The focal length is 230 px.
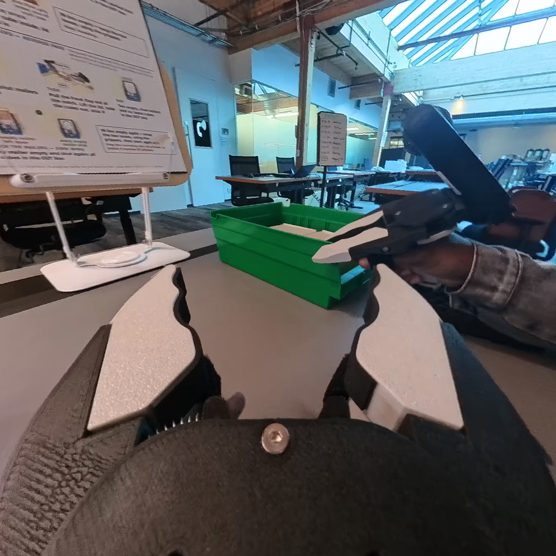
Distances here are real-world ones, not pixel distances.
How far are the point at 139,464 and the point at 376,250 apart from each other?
230mm

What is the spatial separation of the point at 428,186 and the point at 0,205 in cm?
293.9

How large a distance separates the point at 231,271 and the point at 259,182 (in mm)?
2178

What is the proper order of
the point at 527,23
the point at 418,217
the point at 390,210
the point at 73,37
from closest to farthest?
the point at 418,217 → the point at 390,210 → the point at 73,37 → the point at 527,23

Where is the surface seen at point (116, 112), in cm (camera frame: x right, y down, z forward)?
(-27.3, -28.0, 39.5)

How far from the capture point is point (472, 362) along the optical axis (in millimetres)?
69

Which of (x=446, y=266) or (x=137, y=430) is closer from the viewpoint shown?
(x=137, y=430)

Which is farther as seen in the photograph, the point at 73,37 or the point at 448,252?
the point at 73,37

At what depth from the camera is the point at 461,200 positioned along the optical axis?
205mm

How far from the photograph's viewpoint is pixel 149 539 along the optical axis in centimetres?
3.8

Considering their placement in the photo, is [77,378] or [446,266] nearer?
[77,378]

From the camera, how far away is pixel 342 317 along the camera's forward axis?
1.044ft

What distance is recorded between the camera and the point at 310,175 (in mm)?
3269

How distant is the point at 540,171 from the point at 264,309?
614.2 cm

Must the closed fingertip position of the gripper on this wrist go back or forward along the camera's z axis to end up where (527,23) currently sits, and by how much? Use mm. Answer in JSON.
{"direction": "forward", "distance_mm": 4312}

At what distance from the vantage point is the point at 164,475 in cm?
4.4

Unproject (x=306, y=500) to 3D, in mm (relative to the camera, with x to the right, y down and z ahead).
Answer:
(5, 39, 41)

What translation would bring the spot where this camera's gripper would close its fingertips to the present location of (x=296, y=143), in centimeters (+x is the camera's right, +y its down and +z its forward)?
(36.6, -258.8, 435.2)

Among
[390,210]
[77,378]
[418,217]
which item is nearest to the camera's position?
[77,378]

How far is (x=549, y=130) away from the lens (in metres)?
4.815

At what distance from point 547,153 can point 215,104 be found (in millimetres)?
6583

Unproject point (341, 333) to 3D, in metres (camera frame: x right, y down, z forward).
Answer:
(0.079, 0.068, 0.288)

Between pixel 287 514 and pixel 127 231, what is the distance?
220.2 centimetres

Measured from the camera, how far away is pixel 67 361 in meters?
0.238

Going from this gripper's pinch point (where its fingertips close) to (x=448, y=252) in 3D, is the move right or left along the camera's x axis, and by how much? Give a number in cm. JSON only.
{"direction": "right", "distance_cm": 16.8}

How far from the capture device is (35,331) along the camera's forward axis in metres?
0.278

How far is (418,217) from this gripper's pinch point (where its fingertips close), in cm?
16.2
